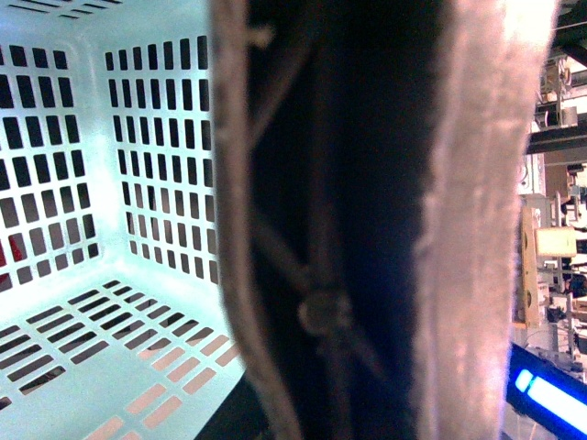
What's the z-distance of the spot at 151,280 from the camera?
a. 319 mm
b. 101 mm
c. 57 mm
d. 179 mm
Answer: a
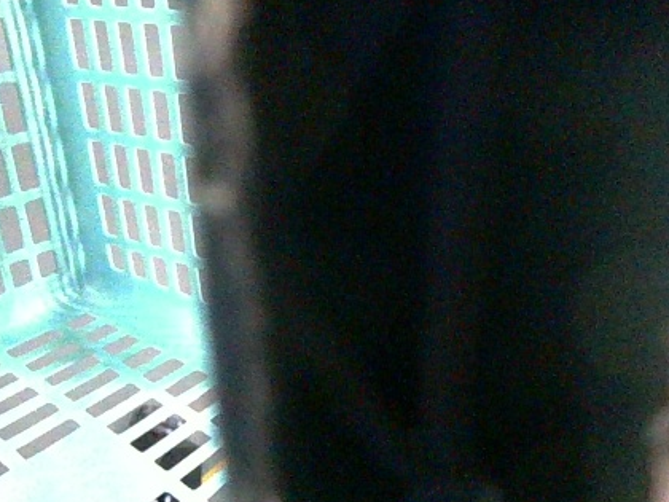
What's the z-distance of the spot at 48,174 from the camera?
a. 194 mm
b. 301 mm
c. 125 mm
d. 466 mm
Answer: b
